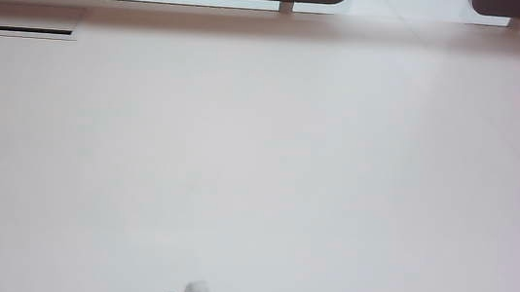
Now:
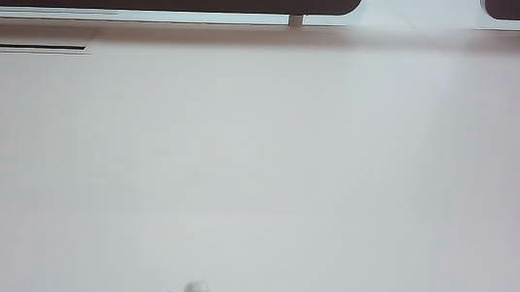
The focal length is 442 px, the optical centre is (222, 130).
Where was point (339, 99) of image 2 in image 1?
[330, 102]
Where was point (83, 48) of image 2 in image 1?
[70, 32]
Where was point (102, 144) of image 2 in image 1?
[99, 149]
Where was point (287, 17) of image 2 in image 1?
[278, 3]
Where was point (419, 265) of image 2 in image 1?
[403, 284]
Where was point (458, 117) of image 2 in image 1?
[441, 124]
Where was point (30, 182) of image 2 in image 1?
[30, 192]
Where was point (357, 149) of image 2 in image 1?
[347, 159]
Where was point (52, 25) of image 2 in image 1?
[36, 3]
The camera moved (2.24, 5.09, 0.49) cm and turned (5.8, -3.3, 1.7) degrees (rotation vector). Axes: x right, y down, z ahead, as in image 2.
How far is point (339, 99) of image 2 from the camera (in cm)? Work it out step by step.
Match in image 1: (330, 102)
Lens distortion: small
Without the rotation = (330, 102) rotated by (-5.8, 3.3, -1.7) degrees = (357, 143)
Disparity in y = 143 − 99 = 44 px
Pixels from centre = 143 − 130 = 13 px
Depth = (focal length × move down − pixels from centre × move ahead) ÷ disparity = (442 × 5.09 − 13 × 0.49) ÷ 44 = (2249.78 − 6.37) ÷ 44 = 2243.41 ÷ 44 = 51.0 cm
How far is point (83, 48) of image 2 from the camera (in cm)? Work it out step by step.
Match in image 1: (70, 32)
Lens distortion: small
Without the rotation = (70, 32) rotated by (-5.8, 3.3, -1.7) degrees = (98, 83)
Disparity in y = 83 − 48 = 35 px
Pixels from centre = 83 − 130 = -47 px
Depth = (focal length × move down − pixels from centre × move ahead) ÷ disparity = (442 × 5.09 − (-47) × 0.49) ÷ 35 = (2249.78 − (-23.03)) ÷ 35 = 2272.81 ÷ 35 = 64.9 cm
